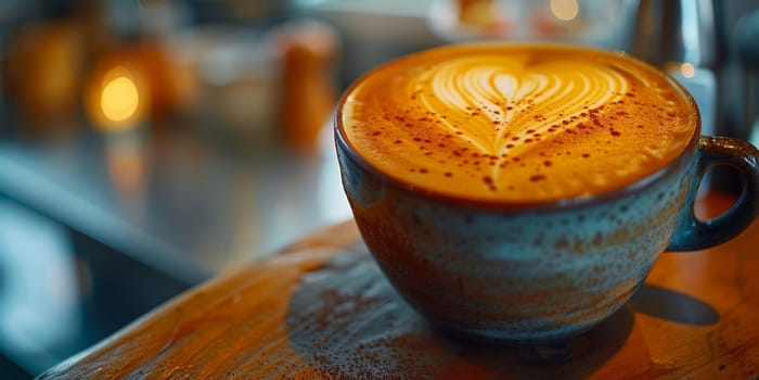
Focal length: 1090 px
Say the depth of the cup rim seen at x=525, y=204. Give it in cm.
~29.7 cm
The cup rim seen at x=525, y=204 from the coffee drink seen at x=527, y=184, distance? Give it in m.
~0.011 m
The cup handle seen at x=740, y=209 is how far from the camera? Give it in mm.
~344 mm
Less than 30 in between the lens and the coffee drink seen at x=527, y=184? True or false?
true
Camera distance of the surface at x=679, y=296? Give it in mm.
~376 mm
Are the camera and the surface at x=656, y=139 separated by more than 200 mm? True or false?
true
